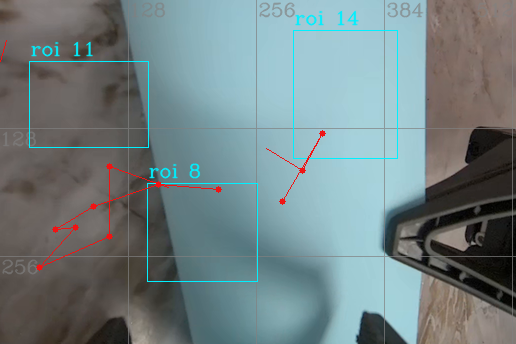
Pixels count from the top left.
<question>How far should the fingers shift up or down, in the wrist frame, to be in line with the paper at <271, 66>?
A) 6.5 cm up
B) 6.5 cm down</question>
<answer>A</answer>
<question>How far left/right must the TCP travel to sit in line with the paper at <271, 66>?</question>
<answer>0.8 cm to the right</answer>
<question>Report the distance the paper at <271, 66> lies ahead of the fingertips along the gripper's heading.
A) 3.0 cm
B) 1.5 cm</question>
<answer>A</answer>
